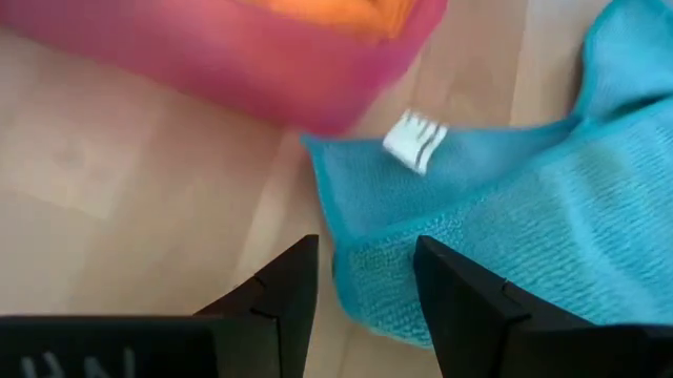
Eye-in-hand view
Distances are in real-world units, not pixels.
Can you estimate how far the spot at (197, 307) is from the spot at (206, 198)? 4.0 centimeters
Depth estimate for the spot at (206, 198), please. 13.1 centimeters
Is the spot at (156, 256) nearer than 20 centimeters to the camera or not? yes
